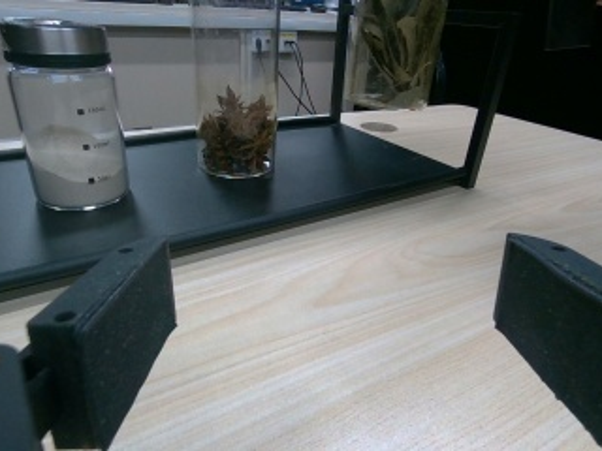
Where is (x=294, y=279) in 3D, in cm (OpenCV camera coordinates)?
(-0.4, 2.9, 22.2)

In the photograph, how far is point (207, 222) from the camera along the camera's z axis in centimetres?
25.9

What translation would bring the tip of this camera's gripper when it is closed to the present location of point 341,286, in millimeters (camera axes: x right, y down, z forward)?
(12, 25, 105)

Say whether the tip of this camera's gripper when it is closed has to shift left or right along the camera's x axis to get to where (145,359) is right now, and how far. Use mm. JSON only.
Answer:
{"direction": "left", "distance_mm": 43}

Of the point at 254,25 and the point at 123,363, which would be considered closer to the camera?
the point at 123,363

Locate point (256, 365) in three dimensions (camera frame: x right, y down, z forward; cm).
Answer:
(-1.8, 5.8, 16.8)

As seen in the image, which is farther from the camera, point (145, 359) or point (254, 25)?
point (254, 25)

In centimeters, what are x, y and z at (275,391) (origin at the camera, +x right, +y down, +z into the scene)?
(-1.0, 6.4, 15.7)

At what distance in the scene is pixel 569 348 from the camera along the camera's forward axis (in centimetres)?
7.6

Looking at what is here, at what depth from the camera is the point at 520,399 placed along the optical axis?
0.159 meters

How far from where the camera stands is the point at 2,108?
1321 millimetres

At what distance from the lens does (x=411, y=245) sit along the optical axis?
26.2 cm

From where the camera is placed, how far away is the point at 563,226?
0.299 m

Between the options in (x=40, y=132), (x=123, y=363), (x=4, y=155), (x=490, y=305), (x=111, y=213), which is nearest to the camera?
(x=123, y=363)

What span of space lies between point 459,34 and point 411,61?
1268 millimetres

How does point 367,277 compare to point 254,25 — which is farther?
point 254,25

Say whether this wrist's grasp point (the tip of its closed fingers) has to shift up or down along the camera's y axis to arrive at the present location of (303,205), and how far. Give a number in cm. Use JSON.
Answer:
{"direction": "up", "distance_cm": 2.1}

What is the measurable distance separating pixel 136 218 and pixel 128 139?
15.6 cm

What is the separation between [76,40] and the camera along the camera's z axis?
222mm

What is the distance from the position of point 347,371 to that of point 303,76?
1.705 m

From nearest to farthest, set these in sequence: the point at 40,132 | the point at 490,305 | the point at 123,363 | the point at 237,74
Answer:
the point at 123,363, the point at 490,305, the point at 40,132, the point at 237,74

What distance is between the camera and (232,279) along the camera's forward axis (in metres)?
0.219

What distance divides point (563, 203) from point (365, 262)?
20.8 centimetres

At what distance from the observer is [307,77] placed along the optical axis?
174.4 cm

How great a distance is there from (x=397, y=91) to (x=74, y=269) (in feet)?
0.786

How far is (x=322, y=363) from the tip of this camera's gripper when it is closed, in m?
0.076

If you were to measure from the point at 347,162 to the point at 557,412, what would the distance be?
0.261 metres
